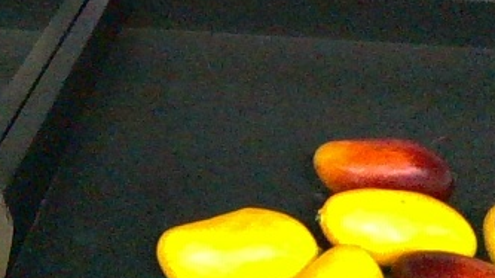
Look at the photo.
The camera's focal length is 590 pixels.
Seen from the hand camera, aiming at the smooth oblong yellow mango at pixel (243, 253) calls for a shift down.
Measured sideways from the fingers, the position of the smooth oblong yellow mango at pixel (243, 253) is 3.0 cm right.
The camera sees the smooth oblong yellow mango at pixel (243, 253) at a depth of 45.1 cm.
